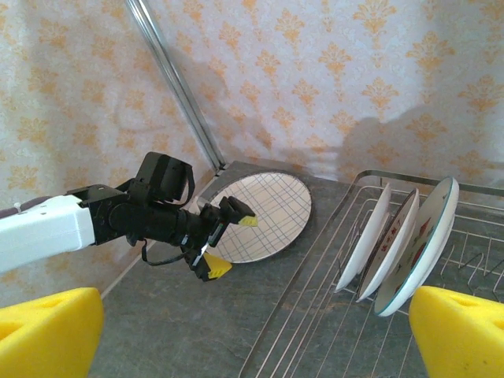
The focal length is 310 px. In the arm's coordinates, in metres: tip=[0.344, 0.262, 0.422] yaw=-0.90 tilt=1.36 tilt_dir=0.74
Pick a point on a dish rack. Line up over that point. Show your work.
Dish rack: at (317, 334)
Where the gripper would land: below the picture
Offset right in the picture: about -0.031 m
Offset up in the picture: about 0.177 m
Picture right, in the arm's axes = (cos(yaw), sin(yaw)) = (cos(-0.90), sin(-0.90)) = (0.622, -0.783)
Picture up, in the arm's axes = (-sin(yaw), cos(yaw)) = (0.783, 0.622)
Move = offset right * picture right + offset up * picture up = -0.031 * (0.622, -0.783) + 0.177 * (0.783, 0.622) = (0.119, 0.134) m
New position = tip + move = (0.344, 0.262) + (0.119, 0.134) = (0.463, 0.396) m
Length of the move = sqrt(0.119^2 + 0.134^2) = 0.179 m
Lined up before the move (within 0.02 m)? 0.179 >= 0.02, so no
